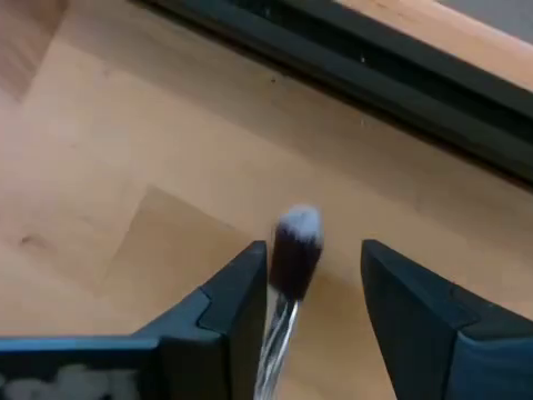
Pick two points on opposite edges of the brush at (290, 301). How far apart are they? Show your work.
True span ≈ 5.7 cm
Endpoints: (281, 368), (303, 206)
Apparent span = sqrt((303 - 281)^2 + (368 - 206)^2) = 163 px
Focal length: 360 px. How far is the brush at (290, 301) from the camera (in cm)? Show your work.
Depth = focal length * true span / apparent span = 360 * 5.7 / 163 = 12.6 cm
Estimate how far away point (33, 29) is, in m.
0.130
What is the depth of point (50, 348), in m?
0.034
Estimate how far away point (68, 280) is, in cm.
12.9
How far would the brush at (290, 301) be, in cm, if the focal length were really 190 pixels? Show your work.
Depth = focal length * true span / apparent span = 190 * 5.7 / 163 = 6.6 cm
